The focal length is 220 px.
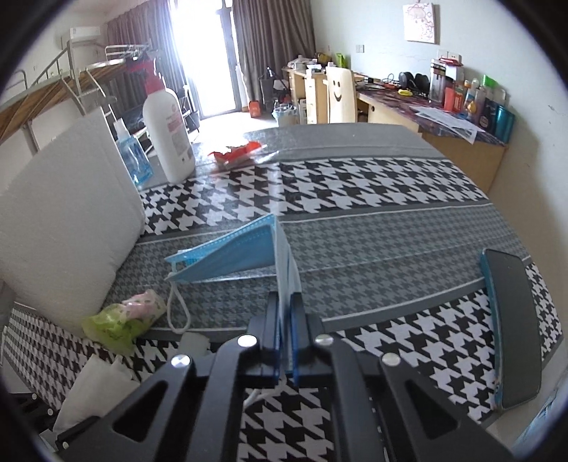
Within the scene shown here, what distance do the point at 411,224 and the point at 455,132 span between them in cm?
52.3

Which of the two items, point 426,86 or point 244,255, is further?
point 426,86

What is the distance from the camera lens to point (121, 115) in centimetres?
240.1

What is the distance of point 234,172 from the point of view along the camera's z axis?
0.963 feet

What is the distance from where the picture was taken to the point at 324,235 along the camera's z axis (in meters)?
0.20

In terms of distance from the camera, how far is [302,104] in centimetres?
203.7

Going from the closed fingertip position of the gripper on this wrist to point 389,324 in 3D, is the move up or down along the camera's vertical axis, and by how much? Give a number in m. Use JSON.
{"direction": "down", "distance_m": 0.024}

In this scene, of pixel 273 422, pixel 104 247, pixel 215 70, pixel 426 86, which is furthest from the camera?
pixel 215 70

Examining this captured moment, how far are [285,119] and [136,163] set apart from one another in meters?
2.27

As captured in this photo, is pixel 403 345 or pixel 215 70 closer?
pixel 403 345

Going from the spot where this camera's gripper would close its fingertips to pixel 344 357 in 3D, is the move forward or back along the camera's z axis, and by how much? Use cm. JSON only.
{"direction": "back", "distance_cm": 6.9}

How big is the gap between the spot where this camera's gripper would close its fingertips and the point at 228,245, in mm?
50

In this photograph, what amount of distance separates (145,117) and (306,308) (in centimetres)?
30.3

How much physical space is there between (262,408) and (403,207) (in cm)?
23.5

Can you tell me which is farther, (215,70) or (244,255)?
(215,70)

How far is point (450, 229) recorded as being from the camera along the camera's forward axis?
190mm

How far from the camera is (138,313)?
129 millimetres

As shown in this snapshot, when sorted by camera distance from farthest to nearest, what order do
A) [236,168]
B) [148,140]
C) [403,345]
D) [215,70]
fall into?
[215,70] > [148,140] > [236,168] > [403,345]

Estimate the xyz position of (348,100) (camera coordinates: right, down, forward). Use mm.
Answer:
(286, -630, 793)

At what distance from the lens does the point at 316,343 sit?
0.07 m

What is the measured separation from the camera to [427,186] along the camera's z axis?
0.24 metres

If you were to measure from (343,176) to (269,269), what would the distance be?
0.526 feet

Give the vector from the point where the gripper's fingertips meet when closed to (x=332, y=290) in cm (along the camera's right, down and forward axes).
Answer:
(3.5, 0.1, 3.2)

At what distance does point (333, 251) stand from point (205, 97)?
12.809 ft

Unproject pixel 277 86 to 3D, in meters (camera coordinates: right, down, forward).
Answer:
(-0.102, -2.112, 2.412)

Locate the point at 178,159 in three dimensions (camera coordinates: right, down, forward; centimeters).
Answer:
(-15.3, -12.0, 27.3)

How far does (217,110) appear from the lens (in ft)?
10.24
